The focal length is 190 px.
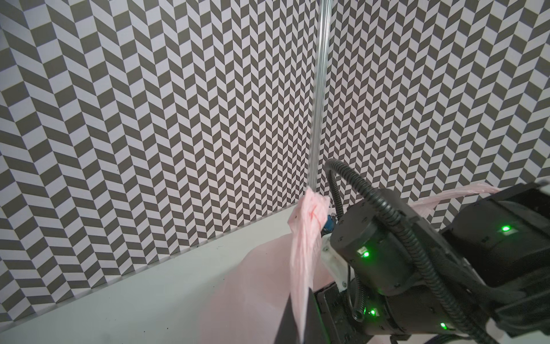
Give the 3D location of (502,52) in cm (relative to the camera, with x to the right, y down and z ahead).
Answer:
(45.6, -27.0, 41.5)

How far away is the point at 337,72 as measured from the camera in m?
0.652

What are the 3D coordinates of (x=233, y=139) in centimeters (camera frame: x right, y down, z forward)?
(-16.3, -11.8, 54.6)

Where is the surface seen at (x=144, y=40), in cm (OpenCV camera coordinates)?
(-27.7, -25.3, 36.2)

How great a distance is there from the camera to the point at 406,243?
5.26 inches

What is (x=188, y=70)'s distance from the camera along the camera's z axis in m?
0.425

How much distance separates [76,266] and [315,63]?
81.2 cm

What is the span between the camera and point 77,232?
373 millimetres

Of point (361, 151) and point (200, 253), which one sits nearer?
point (200, 253)

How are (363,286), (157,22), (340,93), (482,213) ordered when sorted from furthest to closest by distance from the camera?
(340,93), (157,22), (363,286), (482,213)

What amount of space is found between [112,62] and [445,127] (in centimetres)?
74.7

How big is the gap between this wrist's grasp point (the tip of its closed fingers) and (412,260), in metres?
0.098

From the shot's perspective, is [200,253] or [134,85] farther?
[200,253]

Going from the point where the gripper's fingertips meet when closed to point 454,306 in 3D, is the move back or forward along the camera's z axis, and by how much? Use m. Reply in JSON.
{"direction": "forward", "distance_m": 0.032}

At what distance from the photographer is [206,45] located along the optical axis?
434 mm

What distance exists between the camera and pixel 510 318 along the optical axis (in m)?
0.107

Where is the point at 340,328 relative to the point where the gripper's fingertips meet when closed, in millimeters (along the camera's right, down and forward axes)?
(52, 92, 109)

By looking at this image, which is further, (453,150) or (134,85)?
(453,150)

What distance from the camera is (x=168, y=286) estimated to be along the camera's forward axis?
0.410m

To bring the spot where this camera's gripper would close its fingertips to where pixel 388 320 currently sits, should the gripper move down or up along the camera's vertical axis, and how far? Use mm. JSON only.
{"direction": "down", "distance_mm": 60}

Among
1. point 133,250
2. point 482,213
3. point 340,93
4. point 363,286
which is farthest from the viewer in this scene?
point 340,93

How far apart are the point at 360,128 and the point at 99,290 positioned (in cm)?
79.1

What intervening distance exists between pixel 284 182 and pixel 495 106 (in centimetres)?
59.8

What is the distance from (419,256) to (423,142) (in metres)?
0.531

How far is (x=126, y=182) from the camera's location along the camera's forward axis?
1.327 ft

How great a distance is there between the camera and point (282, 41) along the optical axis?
0.566 metres

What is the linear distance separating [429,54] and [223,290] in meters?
0.728
